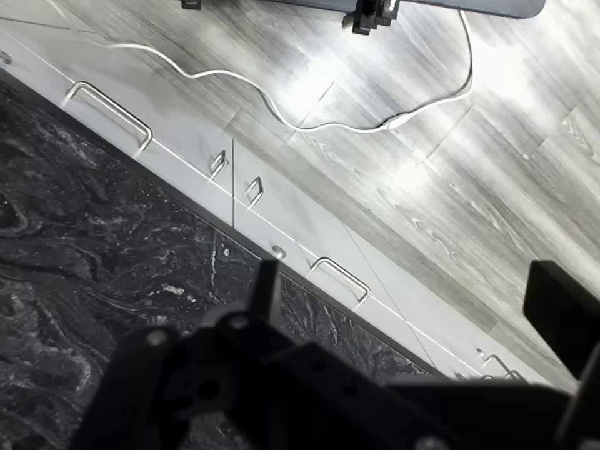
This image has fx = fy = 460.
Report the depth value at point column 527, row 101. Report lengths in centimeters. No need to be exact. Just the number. 117
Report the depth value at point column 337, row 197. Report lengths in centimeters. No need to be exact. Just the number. 115
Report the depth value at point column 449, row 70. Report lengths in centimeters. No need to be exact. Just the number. 108
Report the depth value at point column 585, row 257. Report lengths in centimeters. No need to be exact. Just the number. 139
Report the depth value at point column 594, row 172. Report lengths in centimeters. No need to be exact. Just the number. 127
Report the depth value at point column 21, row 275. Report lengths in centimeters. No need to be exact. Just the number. 53
